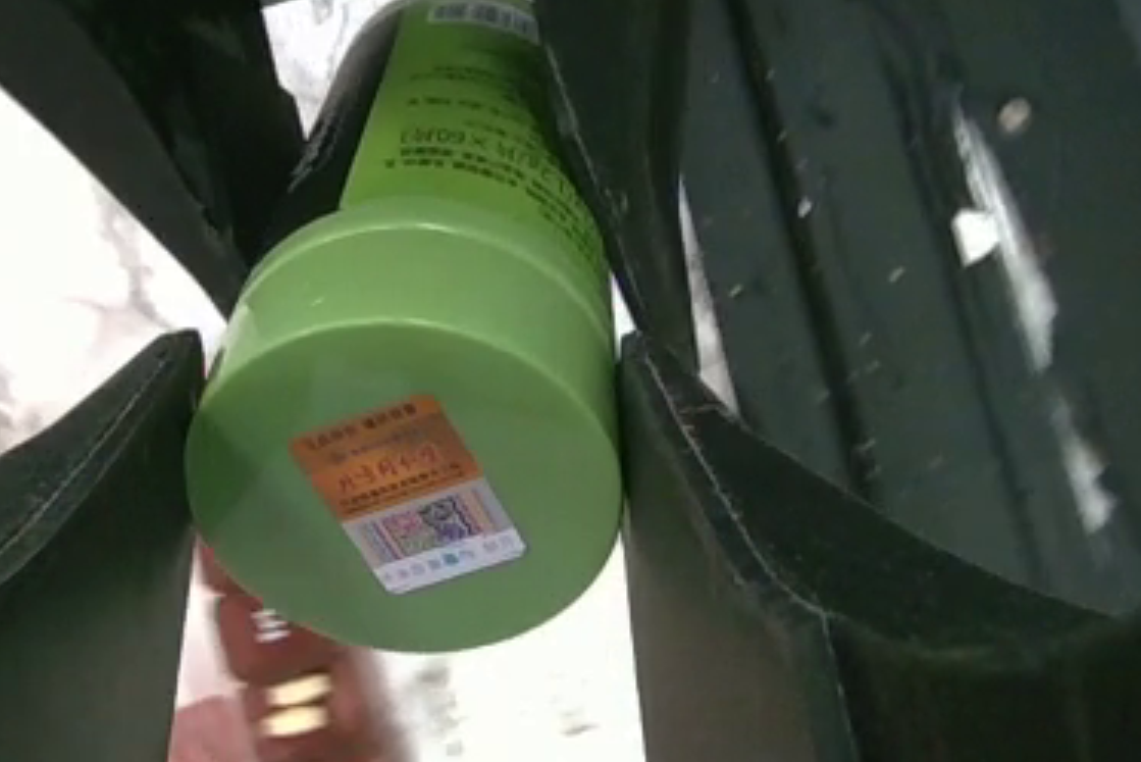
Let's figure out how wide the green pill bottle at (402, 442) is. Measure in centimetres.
4.4 cm

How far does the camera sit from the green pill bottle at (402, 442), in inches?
5.1 in

